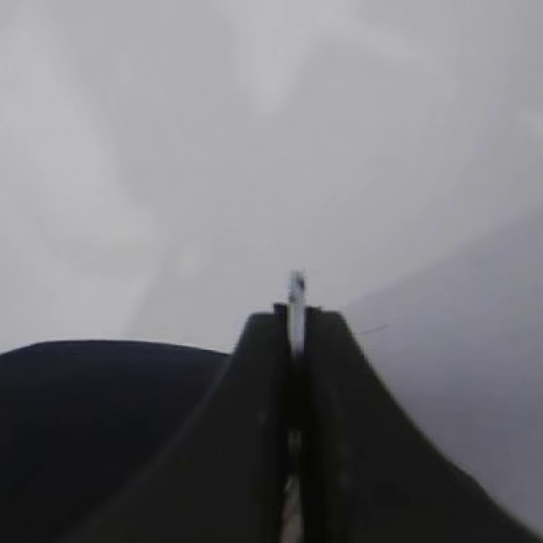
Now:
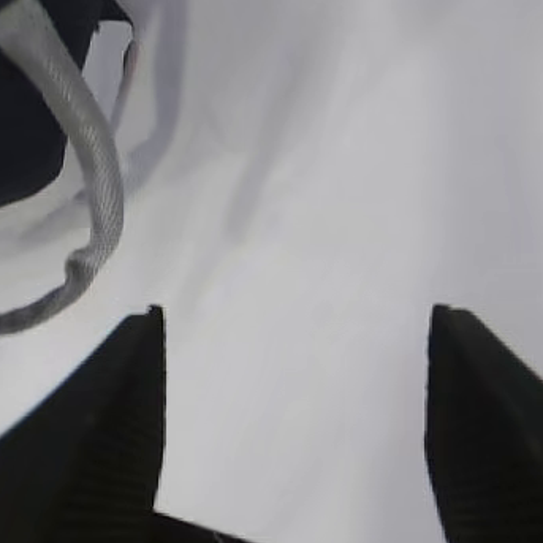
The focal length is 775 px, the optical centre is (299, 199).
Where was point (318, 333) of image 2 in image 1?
out of view
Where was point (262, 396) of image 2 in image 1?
out of view
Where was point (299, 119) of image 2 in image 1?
out of view
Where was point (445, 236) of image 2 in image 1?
out of view
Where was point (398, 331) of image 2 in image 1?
out of view
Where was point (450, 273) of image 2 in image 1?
out of view
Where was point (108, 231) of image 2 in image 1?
out of view
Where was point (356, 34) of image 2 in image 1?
out of view
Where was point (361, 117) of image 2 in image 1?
out of view
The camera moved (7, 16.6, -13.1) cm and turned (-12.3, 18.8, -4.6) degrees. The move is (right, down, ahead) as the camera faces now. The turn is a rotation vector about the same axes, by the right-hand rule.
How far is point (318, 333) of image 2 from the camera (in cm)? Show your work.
Same point in image 1: out of view, so can't triangulate
Depth by eye: about 41.5 cm
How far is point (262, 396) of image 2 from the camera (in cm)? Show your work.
Same point in image 1: out of view, so can't triangulate
Depth by eye: about 41.2 cm
